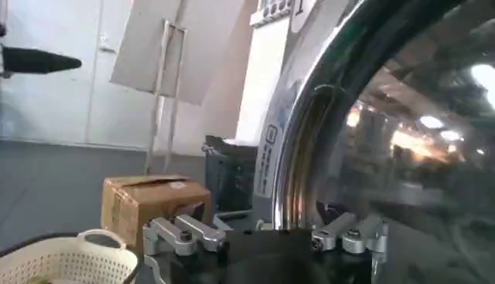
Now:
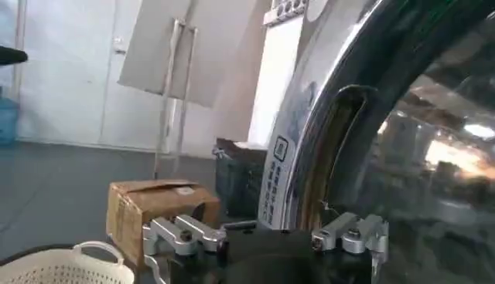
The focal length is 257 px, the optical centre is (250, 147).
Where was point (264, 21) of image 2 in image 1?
[251, 22]
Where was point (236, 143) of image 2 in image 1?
[224, 140]
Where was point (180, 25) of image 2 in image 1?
[170, 25]
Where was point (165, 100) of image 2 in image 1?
[156, 98]
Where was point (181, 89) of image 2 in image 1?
[171, 87]
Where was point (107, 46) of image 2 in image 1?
[93, 45]
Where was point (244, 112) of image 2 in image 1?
[232, 110]
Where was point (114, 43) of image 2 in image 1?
[100, 42]
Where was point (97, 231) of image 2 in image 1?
[91, 226]
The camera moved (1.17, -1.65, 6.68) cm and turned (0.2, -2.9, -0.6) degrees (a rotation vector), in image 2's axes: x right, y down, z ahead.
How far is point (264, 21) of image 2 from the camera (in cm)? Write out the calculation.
In image 1: (251, 22)
Lens distortion: small
Corrected for the turn = (251, 22) rotated by (-0.2, 2.9, 0.6) degrees = (265, 23)
Disparity in y = 23 - 21 = 2 px, too small to triangulate
Estimated depth ≈ 217.1 cm
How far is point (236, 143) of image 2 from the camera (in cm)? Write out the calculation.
In image 1: (224, 140)
Lens distortion: small
Corrected for the turn = (224, 140) rotated by (-0.2, 2.9, 0.6) degrees = (237, 141)
Disparity in y = 141 - 143 = -2 px, too small to triangulate
Estimated depth ≈ 169.8 cm
